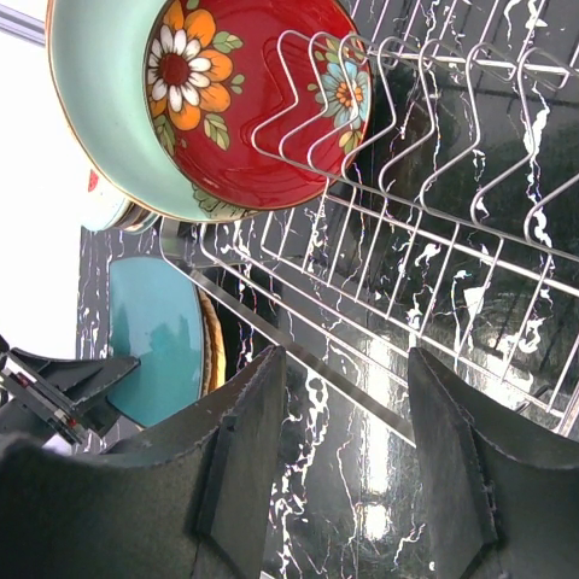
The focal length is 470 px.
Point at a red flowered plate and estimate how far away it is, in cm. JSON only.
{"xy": [250, 109], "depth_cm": 32.9}
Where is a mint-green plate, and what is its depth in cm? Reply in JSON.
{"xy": [93, 97], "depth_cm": 27.9}
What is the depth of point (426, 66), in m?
0.34
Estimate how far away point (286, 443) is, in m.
0.42
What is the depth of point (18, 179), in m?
0.76
